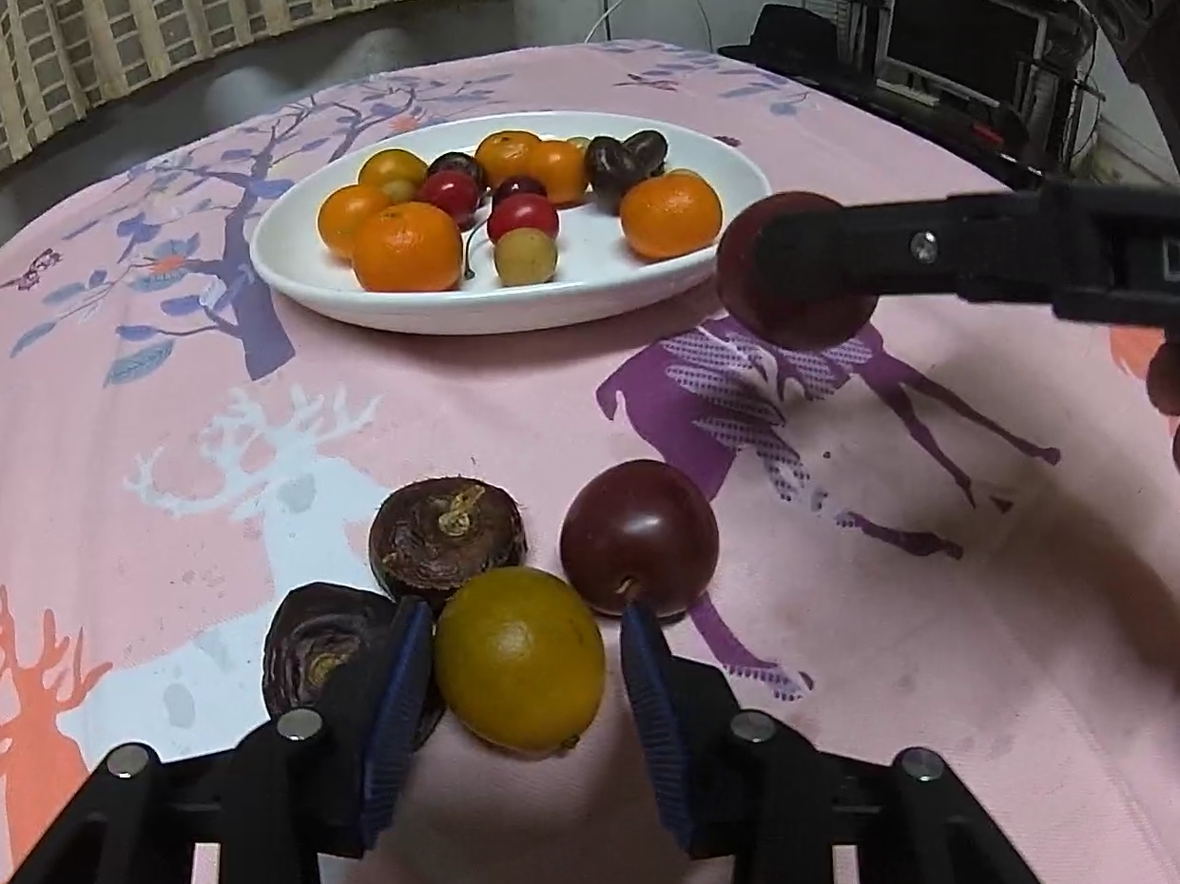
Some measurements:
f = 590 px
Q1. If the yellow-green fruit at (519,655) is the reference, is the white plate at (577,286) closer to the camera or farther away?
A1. farther

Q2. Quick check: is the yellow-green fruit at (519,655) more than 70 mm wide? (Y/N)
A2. N

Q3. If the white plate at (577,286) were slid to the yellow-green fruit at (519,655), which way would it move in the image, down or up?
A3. down

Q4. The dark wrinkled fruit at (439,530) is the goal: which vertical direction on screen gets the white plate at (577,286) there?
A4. down

